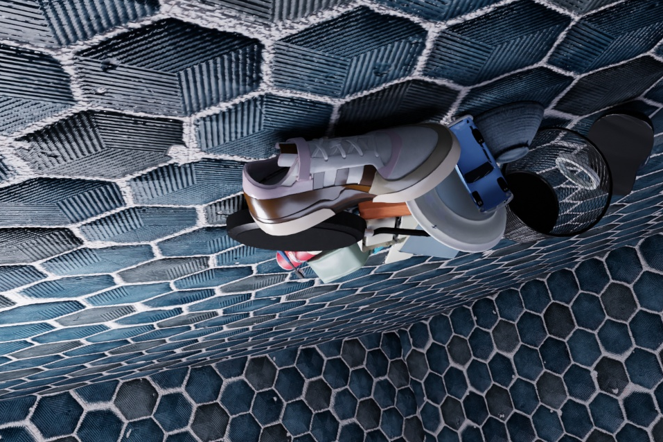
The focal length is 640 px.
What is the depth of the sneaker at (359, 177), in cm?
82.7
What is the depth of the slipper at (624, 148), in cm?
113.8
